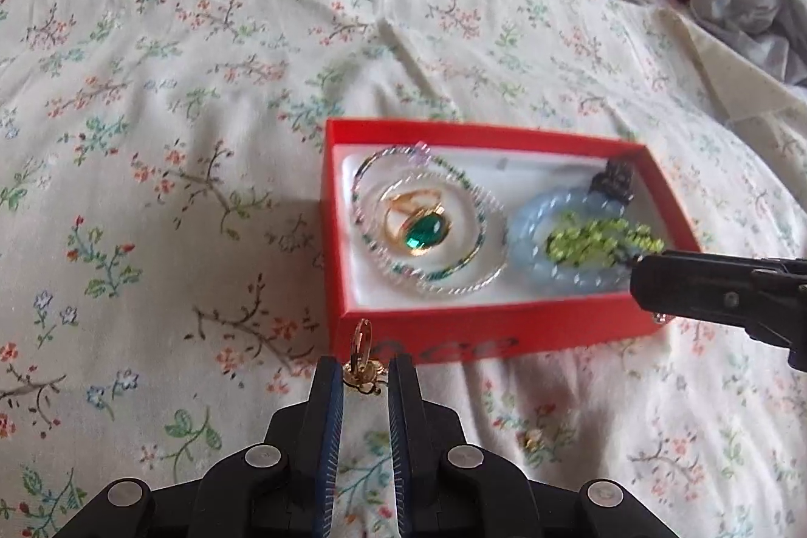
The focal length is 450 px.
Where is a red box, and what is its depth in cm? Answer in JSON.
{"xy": [448, 332], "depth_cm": 16.1}
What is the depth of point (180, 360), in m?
0.166
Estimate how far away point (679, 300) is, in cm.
11.7
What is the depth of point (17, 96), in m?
0.232
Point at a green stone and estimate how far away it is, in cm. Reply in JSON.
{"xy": [431, 228], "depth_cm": 17.7}
